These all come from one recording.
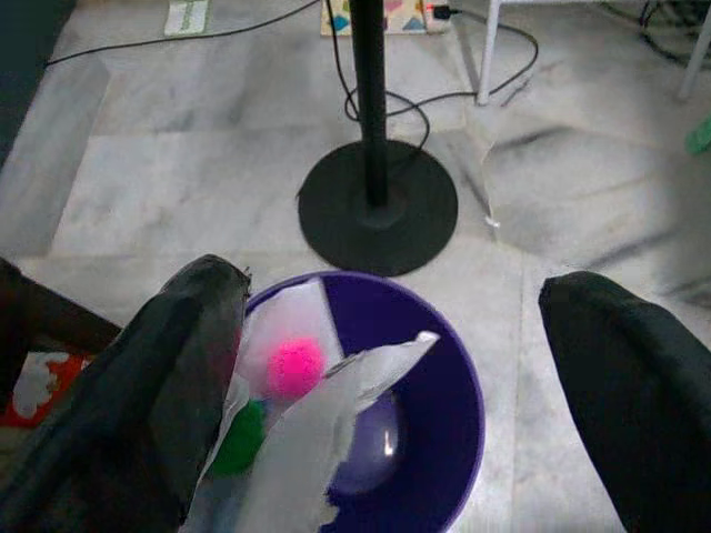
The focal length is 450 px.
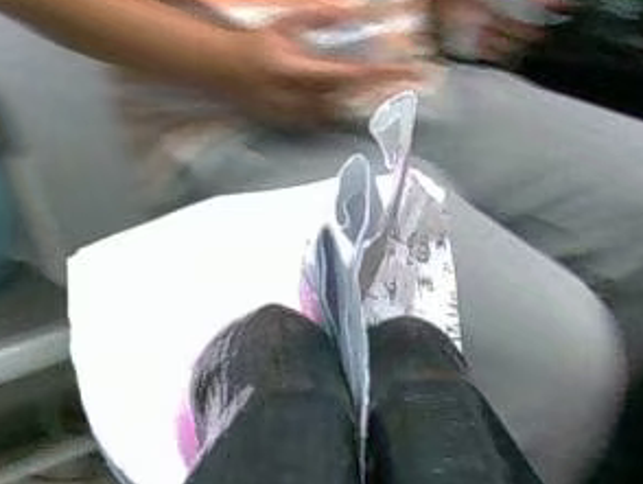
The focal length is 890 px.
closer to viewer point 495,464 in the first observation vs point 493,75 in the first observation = point 495,464 in the first observation
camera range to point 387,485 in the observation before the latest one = 605 mm
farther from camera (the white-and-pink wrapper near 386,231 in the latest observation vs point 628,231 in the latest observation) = point 628,231 in the latest observation
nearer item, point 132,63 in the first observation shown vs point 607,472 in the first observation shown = point 607,472 in the first observation shown
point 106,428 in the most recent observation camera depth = 117 mm
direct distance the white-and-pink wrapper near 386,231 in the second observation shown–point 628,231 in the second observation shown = 710 mm
